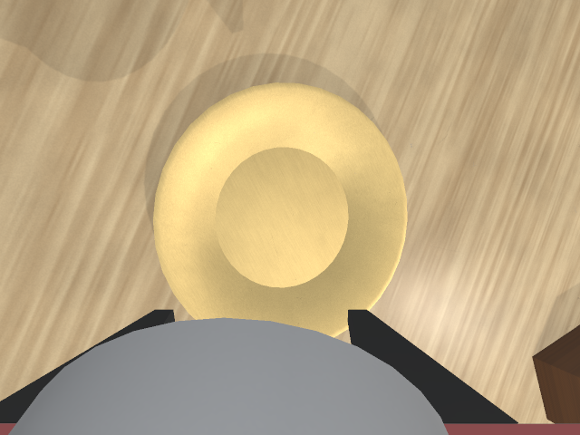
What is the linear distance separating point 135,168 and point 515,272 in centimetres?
27.6

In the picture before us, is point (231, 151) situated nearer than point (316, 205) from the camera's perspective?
Yes

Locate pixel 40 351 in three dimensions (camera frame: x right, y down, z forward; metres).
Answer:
(-0.122, 0.065, 0.193)

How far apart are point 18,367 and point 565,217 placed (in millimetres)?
377

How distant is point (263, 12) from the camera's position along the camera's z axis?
0.218 metres

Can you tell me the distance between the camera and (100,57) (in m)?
0.192

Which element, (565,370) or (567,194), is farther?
(567,194)

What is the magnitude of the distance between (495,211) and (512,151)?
46mm

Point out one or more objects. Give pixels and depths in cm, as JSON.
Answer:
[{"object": "plate", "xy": [280, 209], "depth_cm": 22.6}]

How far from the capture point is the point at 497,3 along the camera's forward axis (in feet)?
0.898

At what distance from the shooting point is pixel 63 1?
18.5 centimetres

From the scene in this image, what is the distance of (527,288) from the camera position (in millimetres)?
304

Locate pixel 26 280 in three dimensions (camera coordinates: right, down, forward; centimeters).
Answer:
(-12.6, 3.0, 18.8)

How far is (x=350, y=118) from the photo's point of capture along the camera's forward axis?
0.222m

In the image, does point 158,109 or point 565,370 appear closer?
point 158,109

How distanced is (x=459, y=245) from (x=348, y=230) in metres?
0.092

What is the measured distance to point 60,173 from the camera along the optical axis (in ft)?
0.623

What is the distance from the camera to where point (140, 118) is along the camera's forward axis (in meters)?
0.201
